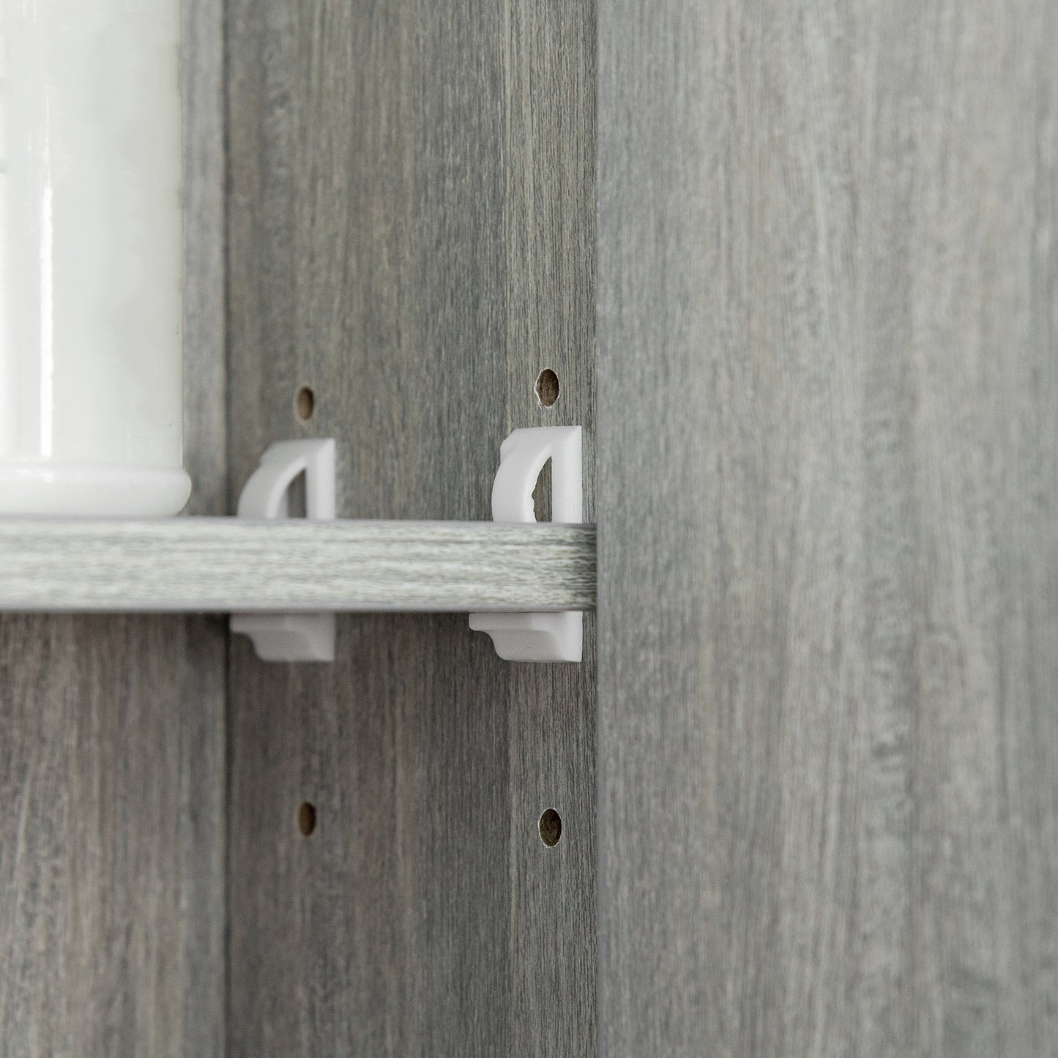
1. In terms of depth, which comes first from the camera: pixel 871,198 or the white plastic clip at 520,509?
pixel 871,198
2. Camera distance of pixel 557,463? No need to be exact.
39 cm
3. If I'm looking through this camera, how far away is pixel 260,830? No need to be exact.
49 cm
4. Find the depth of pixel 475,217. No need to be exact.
42 cm
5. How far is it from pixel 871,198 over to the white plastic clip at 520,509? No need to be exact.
9 cm
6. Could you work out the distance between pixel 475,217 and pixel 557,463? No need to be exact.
6 cm
